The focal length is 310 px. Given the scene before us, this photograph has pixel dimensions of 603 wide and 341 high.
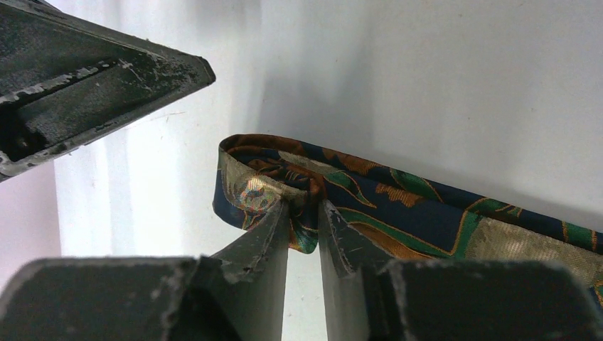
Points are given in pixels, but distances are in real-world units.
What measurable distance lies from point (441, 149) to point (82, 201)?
47.3cm

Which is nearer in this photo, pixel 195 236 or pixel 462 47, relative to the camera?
pixel 462 47

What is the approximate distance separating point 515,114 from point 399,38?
0.059 meters

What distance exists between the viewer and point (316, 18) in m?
0.167

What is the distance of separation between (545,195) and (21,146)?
19.6cm

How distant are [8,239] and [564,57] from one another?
703mm

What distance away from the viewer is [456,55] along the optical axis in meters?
0.126

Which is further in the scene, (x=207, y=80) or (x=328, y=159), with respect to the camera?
(x=328, y=159)

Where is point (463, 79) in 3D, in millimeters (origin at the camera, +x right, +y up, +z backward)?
(66, 38, -125)

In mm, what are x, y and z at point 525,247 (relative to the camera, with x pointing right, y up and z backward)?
(78, -27, -106)

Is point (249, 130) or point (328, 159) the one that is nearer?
point (328, 159)

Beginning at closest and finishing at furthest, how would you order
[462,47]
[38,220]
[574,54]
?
[574,54]
[462,47]
[38,220]

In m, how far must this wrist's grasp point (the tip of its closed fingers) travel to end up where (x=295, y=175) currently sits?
0.016

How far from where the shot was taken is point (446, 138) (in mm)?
131

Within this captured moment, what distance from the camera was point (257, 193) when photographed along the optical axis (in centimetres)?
14.4

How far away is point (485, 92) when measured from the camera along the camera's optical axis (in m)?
0.121

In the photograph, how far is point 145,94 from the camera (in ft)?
0.422

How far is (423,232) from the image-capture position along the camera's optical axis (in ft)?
0.408

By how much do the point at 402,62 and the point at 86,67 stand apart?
133 millimetres

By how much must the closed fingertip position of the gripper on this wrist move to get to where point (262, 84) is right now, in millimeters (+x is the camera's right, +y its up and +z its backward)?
(-26, 73, -46)

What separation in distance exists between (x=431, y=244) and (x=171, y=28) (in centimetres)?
25.9

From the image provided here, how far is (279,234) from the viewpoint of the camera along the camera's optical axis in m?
0.118

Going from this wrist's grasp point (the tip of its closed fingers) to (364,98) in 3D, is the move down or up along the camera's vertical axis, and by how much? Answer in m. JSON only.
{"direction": "up", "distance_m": 0.054}

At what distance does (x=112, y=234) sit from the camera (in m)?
0.365

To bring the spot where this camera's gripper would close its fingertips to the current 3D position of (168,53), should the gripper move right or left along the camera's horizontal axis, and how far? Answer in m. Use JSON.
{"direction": "left", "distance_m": 0.056}

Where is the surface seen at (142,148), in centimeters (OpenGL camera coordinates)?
(-16.1, 2.2, -30.3)

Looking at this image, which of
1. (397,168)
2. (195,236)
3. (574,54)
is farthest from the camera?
(195,236)
